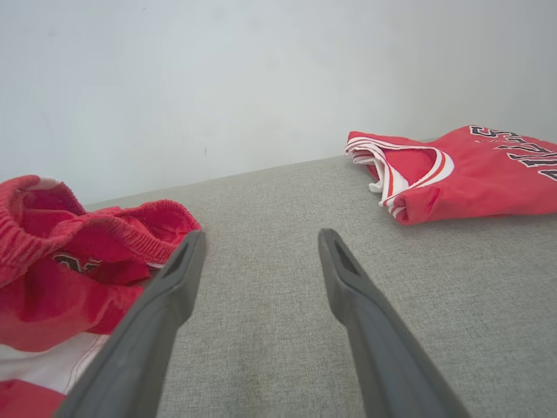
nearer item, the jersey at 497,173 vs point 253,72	the jersey at 497,173
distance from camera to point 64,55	19.3 inches
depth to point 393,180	10.2 inches
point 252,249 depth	9.9 inches
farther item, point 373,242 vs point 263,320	point 373,242
